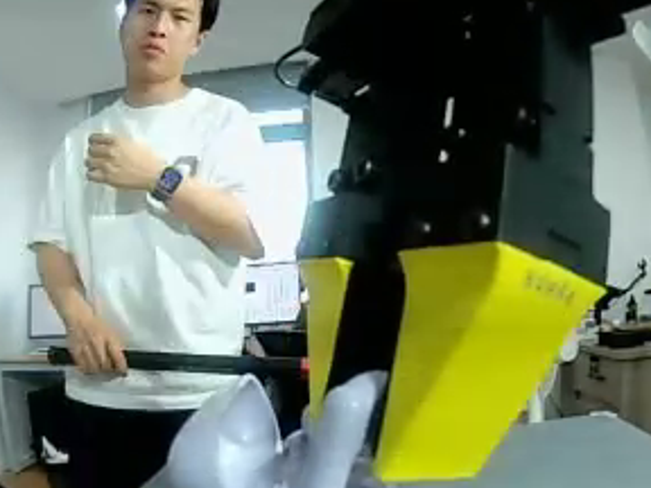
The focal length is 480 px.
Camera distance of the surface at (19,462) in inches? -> 88.9 inches
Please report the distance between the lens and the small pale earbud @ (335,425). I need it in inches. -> 2.9 inches
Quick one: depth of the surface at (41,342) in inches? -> 101.7 inches
